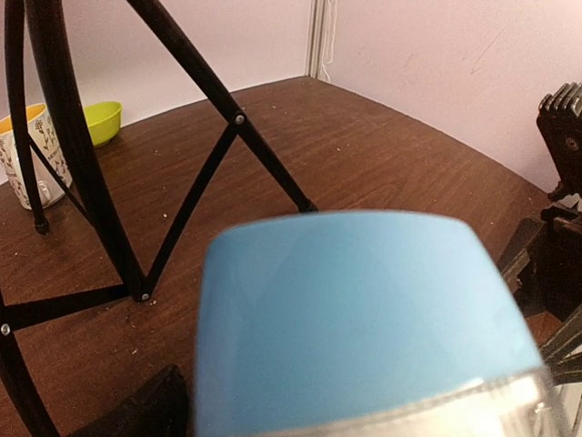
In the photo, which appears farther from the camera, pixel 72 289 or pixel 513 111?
pixel 513 111

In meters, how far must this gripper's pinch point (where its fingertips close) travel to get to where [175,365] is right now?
0.15

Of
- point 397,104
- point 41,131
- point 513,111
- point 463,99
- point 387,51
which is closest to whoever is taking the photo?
point 41,131

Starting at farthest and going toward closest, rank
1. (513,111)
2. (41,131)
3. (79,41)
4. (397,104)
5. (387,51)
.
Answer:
(397,104)
(387,51)
(513,111)
(79,41)
(41,131)

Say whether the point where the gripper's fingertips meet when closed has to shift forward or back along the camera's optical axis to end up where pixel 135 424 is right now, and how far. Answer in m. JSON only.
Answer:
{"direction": "back", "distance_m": 0.036}

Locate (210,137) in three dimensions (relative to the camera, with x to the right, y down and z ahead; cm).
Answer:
(-13.7, -13.9, 45.0)

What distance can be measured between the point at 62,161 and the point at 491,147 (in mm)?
753

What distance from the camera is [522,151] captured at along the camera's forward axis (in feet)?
1.61

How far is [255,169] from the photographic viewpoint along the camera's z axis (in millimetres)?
393

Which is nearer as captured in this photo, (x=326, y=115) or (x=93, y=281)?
(x=93, y=281)

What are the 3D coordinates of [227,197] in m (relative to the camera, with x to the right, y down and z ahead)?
(-0.082, -0.035, 0.348)

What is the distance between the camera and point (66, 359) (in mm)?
188

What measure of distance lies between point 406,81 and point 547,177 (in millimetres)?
373

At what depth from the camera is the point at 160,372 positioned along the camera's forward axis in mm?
195

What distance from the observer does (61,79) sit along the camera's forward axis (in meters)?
0.11

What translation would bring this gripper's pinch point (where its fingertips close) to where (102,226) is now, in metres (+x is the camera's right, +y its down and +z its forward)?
(-0.127, -0.054, 0.076)

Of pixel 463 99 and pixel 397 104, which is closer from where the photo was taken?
pixel 463 99

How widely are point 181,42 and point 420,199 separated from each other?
0.33 m

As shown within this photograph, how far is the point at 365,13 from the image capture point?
59.2 centimetres

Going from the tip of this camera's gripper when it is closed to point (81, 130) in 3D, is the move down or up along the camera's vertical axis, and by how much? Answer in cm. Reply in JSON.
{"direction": "up", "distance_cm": 10.4}

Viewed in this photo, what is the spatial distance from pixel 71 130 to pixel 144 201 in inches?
8.69

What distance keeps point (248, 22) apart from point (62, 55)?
0.59m

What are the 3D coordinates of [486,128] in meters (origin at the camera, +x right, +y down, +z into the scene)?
(0.388, -0.204, 0.532)

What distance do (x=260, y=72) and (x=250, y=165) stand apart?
392mm

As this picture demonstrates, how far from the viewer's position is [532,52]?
15.18 inches

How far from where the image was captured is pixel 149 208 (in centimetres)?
32.5

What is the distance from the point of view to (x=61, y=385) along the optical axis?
0.17m
